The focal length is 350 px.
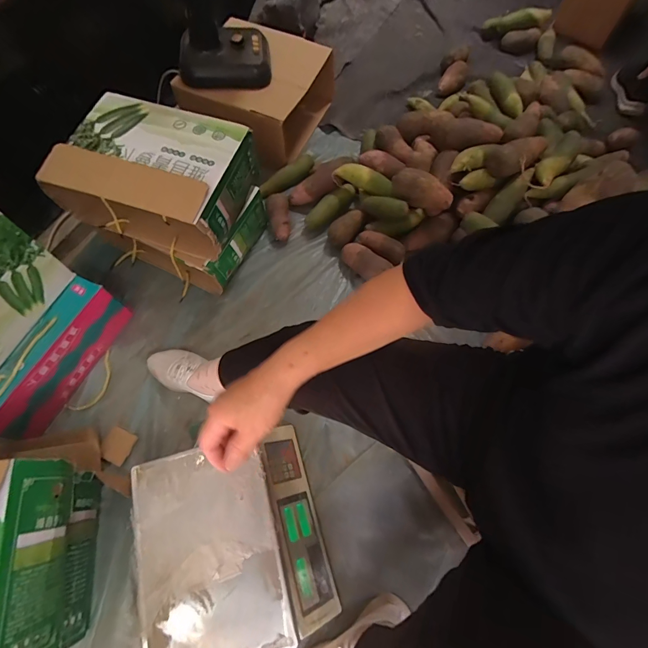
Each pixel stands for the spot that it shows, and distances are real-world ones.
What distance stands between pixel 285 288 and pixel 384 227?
1.067 ft

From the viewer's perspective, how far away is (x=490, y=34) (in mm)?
1334

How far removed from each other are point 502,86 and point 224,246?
993mm

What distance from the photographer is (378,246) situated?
90.5 centimetres

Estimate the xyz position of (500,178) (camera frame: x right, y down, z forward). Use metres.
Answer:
(0.440, -0.364, 0.884)

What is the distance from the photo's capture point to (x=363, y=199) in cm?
98.4

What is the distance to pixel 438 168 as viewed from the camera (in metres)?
0.920

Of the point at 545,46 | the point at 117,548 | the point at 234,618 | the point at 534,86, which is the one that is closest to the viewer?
the point at 234,618

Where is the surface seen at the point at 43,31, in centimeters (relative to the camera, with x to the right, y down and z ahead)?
(-69.0, -72.0, 87.2)

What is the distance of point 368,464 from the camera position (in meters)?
0.748

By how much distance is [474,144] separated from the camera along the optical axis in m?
0.921

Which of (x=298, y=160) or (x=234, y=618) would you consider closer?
(x=234, y=618)

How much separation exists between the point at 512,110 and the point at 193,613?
1.455 meters

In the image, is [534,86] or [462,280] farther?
[534,86]

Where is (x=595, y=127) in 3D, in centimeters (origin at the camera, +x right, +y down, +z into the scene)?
(84.9, -61.6, 110.9)

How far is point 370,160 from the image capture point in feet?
3.201

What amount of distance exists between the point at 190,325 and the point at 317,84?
88.3cm

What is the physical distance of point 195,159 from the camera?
731mm

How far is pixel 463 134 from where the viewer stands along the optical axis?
0.928m

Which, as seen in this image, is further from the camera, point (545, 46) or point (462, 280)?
point (545, 46)

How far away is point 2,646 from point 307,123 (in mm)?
1394

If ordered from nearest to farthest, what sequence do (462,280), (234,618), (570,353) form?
(570,353)
(462,280)
(234,618)

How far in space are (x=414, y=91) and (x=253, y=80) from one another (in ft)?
1.824
